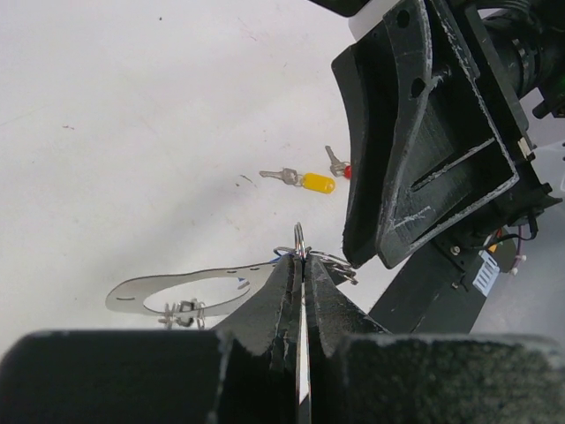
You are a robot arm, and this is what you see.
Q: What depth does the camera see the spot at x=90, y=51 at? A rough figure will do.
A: 18 inches
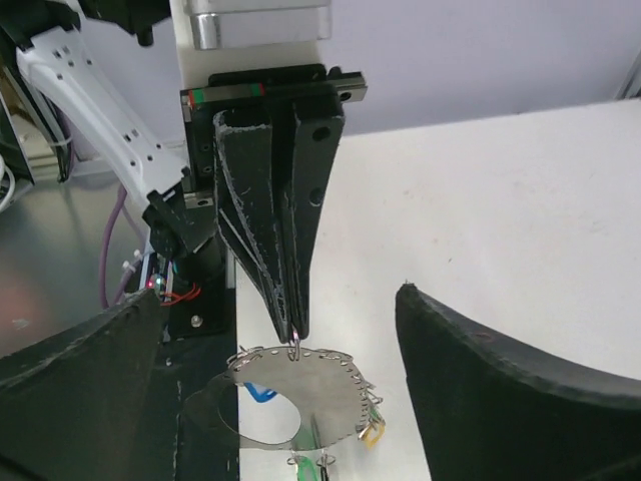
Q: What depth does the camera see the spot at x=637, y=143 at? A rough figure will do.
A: 27 inches
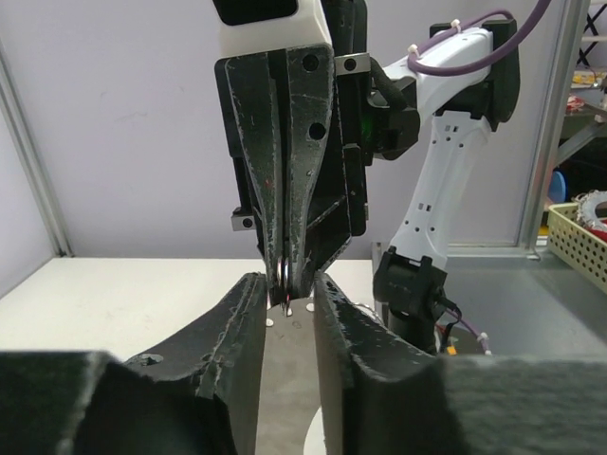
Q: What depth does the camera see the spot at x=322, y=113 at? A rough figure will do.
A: 7 inches
